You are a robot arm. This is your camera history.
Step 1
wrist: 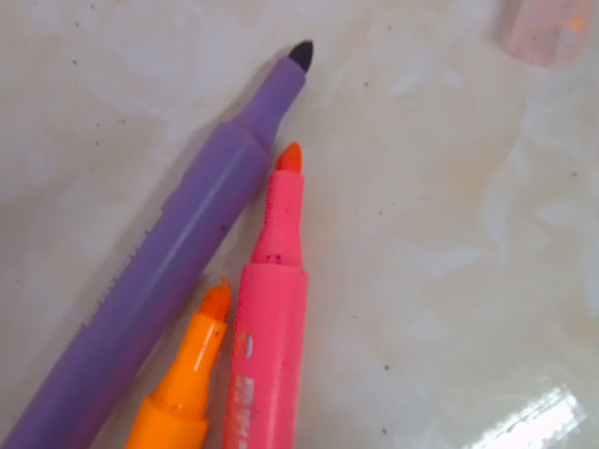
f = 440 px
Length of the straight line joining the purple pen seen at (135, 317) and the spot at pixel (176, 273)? 12 millimeters
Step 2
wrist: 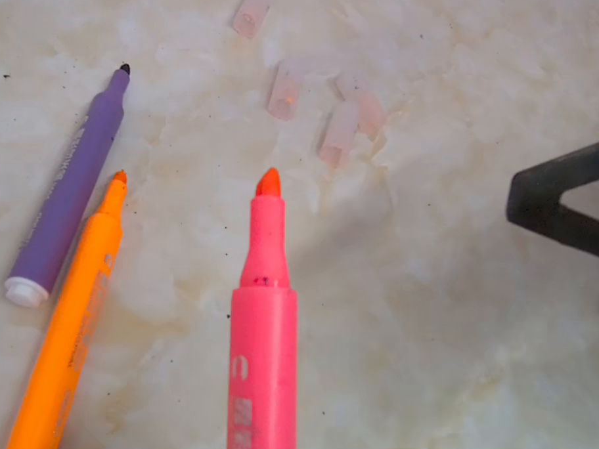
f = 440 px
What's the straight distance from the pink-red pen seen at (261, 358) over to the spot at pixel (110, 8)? They're about 232 millimeters apart.
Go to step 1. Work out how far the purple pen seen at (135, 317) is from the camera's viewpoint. It's about 87 millimeters away.
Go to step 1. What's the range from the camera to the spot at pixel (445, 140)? 112 millimeters.
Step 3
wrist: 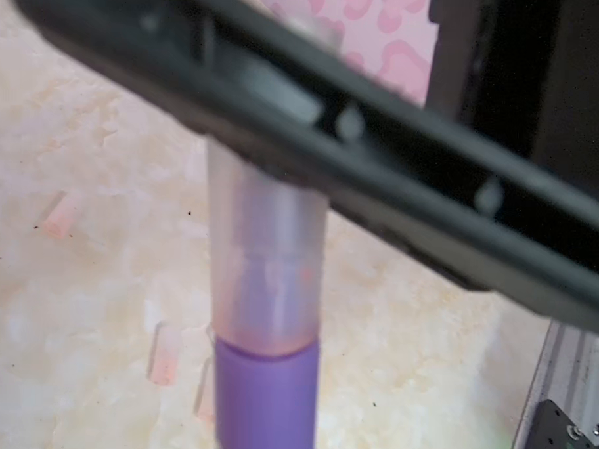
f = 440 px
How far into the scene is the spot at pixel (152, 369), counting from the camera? Looks like 275 millimeters.
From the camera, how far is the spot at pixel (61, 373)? 245 millimeters from the camera.
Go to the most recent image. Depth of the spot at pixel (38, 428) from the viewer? Close to 222 millimeters.
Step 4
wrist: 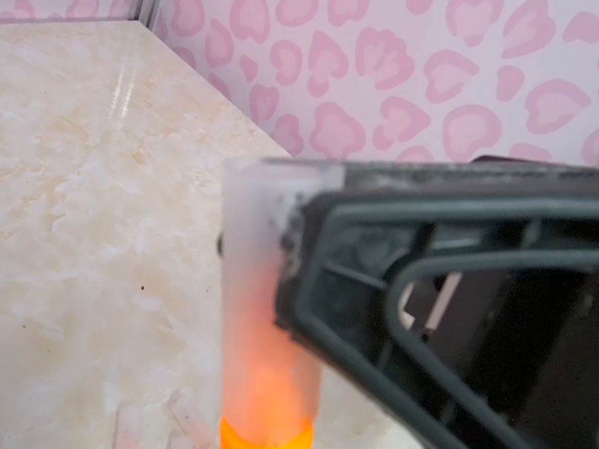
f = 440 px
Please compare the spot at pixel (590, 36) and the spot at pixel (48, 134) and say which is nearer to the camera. The spot at pixel (48, 134) is nearer.
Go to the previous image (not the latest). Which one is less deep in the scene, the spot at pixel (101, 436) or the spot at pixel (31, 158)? Looks like the spot at pixel (101, 436).
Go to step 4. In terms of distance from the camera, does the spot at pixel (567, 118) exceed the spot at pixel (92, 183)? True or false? True
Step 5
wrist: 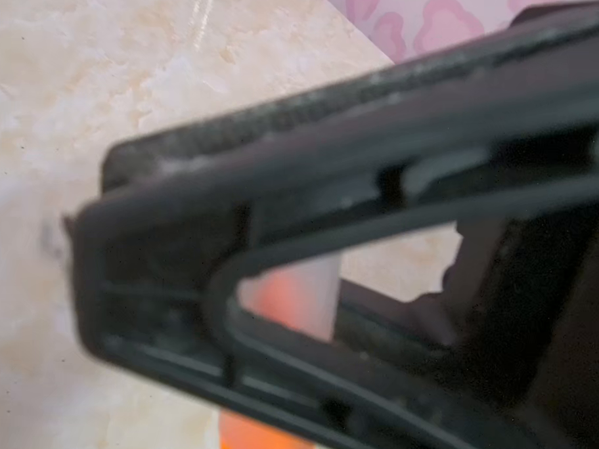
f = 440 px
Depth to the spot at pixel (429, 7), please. Roughly 631 millimeters.
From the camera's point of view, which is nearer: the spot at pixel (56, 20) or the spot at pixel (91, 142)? The spot at pixel (91, 142) is nearer.
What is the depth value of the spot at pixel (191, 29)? Maybe 463 millimeters.
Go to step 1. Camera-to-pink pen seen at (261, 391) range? The camera is 81 millimeters from the pink pen seen at (261, 391).
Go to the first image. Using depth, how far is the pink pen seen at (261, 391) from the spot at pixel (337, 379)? Around 24 millimeters.
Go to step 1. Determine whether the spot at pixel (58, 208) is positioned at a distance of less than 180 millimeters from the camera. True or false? True
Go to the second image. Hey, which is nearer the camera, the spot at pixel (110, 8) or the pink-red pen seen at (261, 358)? It's the pink-red pen seen at (261, 358).
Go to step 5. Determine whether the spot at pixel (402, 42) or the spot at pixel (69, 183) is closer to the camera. The spot at pixel (69, 183) is the nearer one.
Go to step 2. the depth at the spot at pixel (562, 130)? Somewhere near 358 millimeters.
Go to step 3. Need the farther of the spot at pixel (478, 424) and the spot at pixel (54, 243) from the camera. The spot at pixel (478, 424) is farther.
